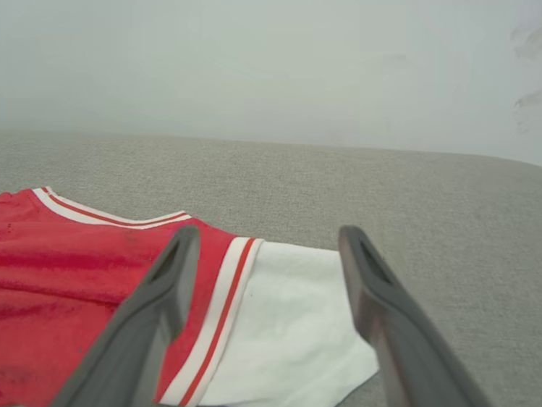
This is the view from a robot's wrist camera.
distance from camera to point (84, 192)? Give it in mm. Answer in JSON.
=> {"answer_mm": 333}
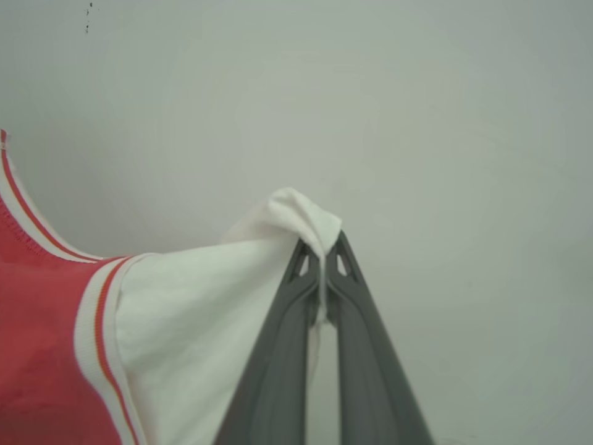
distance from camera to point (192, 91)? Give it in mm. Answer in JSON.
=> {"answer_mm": 372}
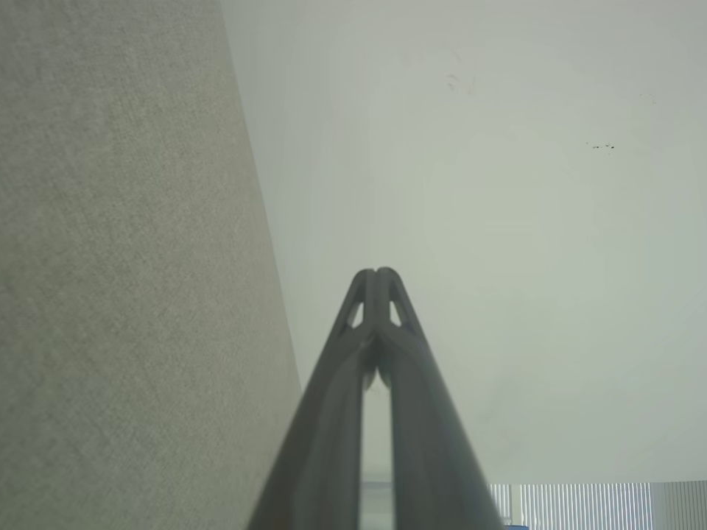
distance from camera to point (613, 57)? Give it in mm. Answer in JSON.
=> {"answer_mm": 448}
